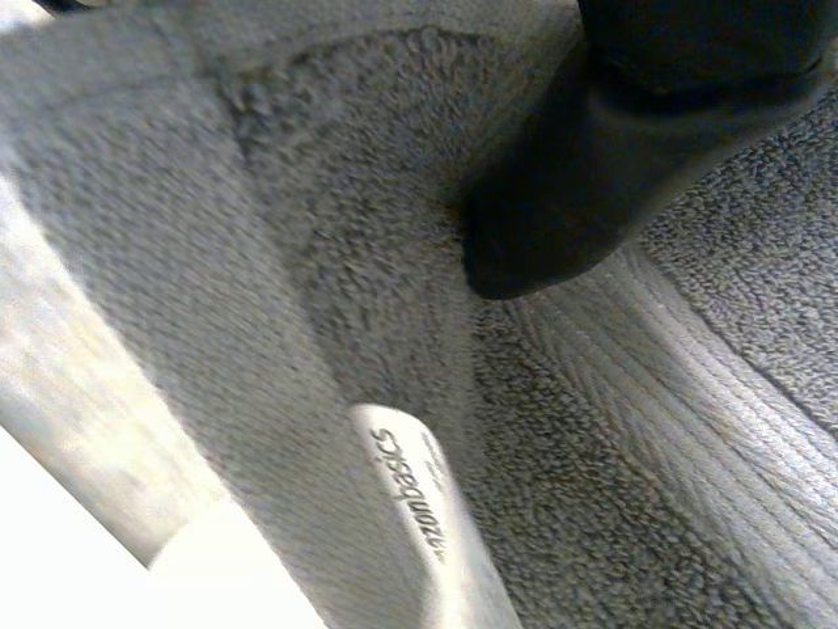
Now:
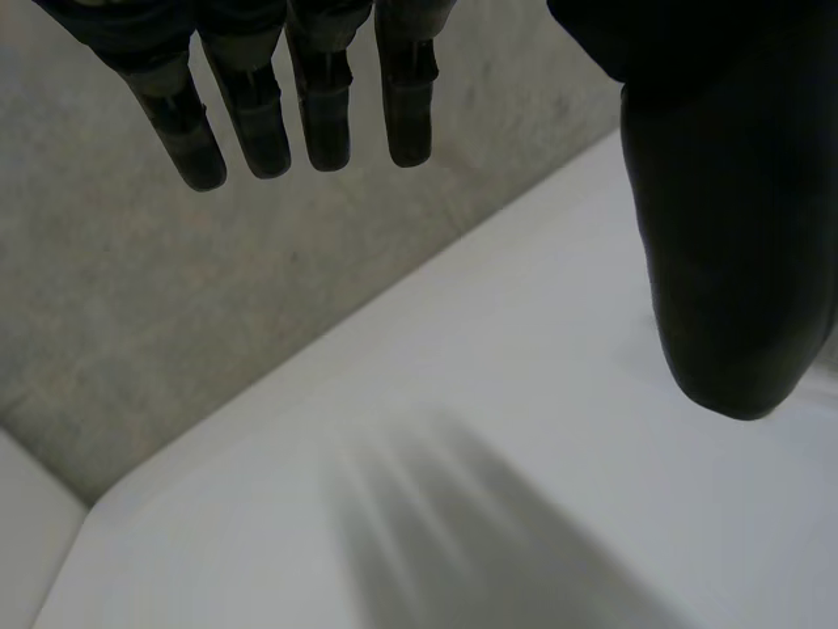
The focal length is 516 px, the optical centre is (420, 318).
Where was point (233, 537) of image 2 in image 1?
out of view
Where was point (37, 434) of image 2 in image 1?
[96, 488]
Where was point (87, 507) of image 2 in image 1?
[144, 566]
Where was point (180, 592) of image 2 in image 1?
out of view
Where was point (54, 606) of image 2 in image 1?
out of view
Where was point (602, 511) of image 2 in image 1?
out of view
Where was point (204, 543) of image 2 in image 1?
out of view
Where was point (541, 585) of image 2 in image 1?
out of view
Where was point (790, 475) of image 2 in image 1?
out of view
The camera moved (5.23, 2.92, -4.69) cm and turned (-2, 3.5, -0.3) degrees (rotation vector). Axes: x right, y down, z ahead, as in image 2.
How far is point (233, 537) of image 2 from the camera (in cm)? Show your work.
In image 1: out of view, so can't triangulate
Depth ≈ 34.9 cm
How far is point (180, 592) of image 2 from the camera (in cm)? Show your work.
In image 1: out of view, so can't triangulate
Depth ≈ 32.8 cm
